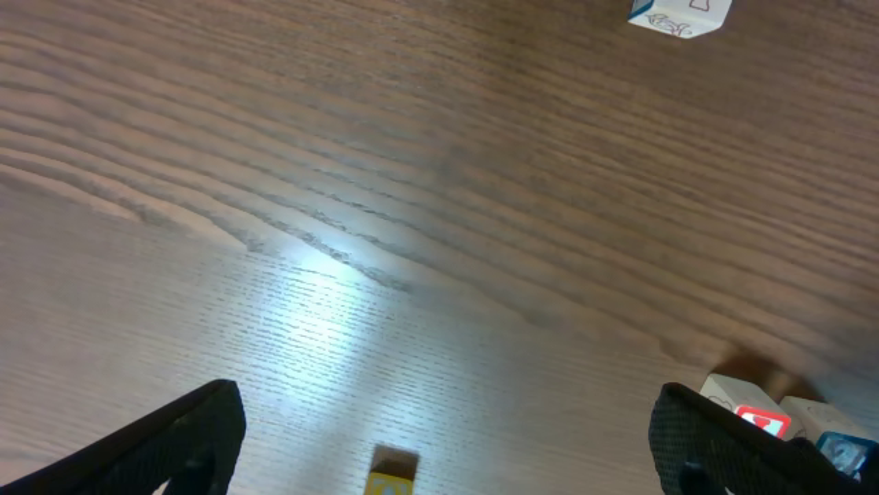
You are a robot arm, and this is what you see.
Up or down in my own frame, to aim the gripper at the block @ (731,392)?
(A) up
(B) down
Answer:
B
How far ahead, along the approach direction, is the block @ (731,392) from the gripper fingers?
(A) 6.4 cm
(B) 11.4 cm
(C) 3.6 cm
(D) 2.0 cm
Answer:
B
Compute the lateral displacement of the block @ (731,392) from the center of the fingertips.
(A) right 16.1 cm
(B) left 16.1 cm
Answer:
A
